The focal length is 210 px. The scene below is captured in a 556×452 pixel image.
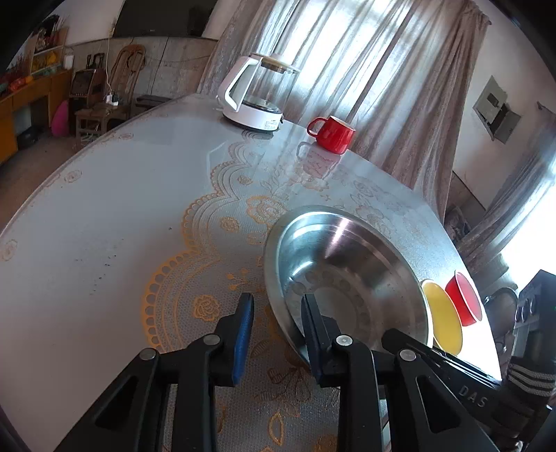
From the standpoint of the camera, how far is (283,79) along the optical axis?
1.132 ft

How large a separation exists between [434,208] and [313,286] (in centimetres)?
199.8

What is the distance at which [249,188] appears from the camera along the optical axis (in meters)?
0.264

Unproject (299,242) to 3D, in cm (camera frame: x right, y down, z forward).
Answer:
(2.0, -0.1, 18.5)

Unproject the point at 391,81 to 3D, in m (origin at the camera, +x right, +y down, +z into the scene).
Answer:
(0.879, -1.232, 1.088)

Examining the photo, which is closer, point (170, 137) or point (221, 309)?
point (221, 309)

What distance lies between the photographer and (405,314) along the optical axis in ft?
0.555

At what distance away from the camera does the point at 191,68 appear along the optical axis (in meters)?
1.172

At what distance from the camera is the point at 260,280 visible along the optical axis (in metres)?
0.182

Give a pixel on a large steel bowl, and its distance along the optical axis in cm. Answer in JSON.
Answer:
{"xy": [346, 268], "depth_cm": 21.2}

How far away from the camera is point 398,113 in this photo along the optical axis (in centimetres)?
121.6

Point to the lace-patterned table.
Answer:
(104, 208)

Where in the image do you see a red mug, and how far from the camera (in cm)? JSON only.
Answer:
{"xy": [332, 134], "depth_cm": 48.5}

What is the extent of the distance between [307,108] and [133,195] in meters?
1.568

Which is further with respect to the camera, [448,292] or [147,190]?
[448,292]

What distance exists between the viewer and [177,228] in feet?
0.594

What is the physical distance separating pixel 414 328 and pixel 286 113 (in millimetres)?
1645

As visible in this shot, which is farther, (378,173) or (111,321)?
(378,173)

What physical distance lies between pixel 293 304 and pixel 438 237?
0.574m

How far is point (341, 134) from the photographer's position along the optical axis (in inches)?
18.90
